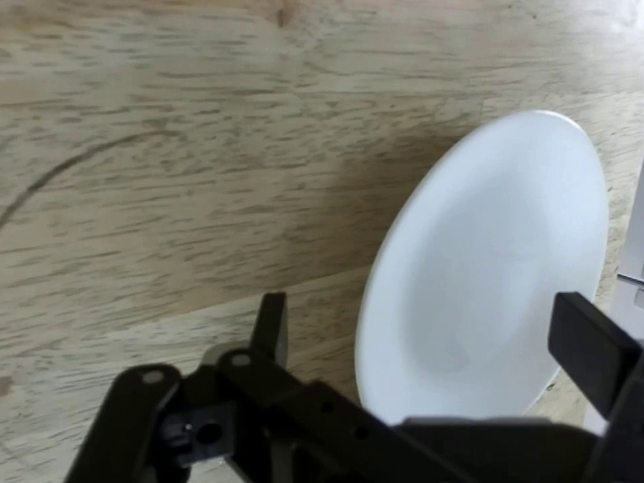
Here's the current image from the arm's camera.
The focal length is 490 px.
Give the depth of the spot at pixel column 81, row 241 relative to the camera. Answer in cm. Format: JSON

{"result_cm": 13.7}

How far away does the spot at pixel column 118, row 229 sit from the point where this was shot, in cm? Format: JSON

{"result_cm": 14.1}

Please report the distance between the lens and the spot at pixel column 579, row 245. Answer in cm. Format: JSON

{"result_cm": 26.0}

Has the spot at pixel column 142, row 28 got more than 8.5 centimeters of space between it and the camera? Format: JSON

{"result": true}

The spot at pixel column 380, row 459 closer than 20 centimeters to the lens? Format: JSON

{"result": true}

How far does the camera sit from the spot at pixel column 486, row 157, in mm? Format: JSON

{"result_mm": 203}

